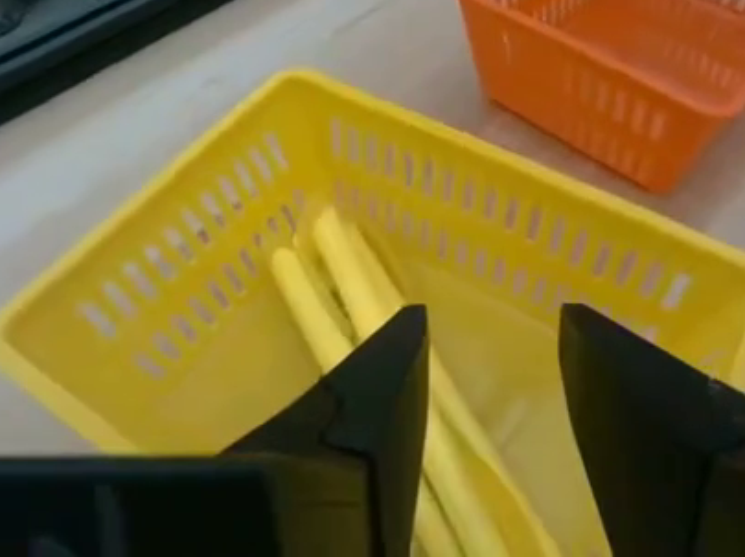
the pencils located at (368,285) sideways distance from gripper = Left: 3.3 cm.
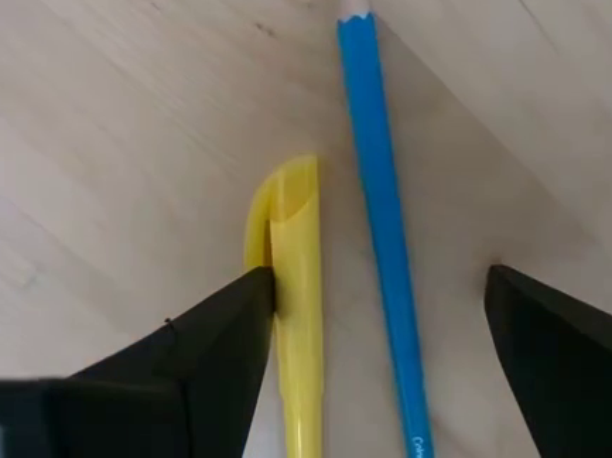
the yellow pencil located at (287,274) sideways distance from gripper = Left: 2.1 cm.
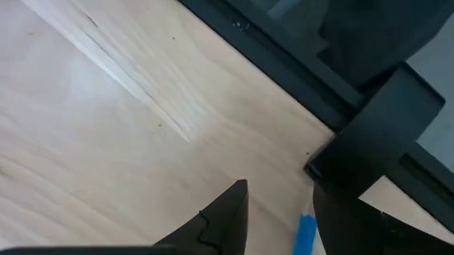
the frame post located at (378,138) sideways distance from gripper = Right: 4.1 cm.
